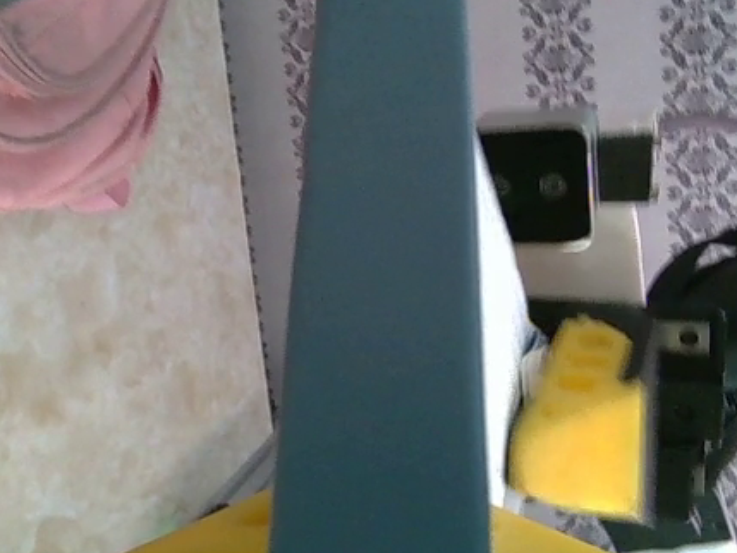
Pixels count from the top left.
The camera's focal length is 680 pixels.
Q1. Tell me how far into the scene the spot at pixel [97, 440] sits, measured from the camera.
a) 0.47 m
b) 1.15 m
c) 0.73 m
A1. a

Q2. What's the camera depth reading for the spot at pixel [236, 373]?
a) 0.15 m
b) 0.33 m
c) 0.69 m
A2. c

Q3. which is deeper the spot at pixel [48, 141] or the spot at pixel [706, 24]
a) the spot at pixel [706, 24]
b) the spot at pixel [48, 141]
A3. a

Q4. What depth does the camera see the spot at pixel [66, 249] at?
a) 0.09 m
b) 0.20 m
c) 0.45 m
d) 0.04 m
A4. c

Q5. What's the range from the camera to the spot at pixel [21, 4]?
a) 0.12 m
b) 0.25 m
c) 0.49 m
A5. b

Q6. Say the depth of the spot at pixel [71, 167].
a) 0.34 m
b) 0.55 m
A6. a

